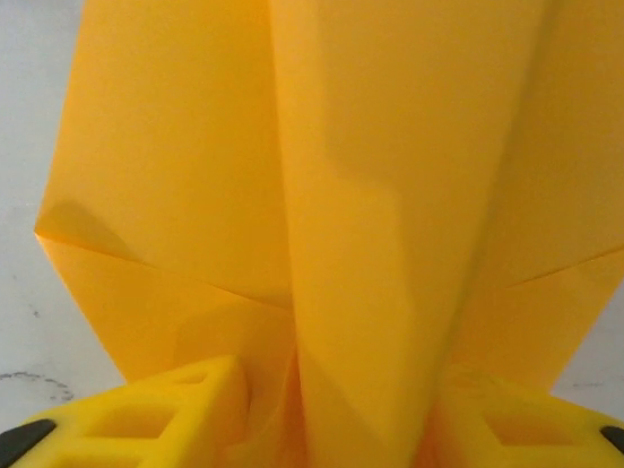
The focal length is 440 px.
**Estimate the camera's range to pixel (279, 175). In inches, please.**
I'd estimate 3.3 in.

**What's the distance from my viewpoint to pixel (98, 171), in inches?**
I'd say 3.3 in.

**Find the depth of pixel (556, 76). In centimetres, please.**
Around 7.9 cm.

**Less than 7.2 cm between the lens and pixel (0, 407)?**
Nope

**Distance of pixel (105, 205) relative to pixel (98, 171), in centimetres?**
approx 0.6 cm

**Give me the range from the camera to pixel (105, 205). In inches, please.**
The depth is 3.3 in.

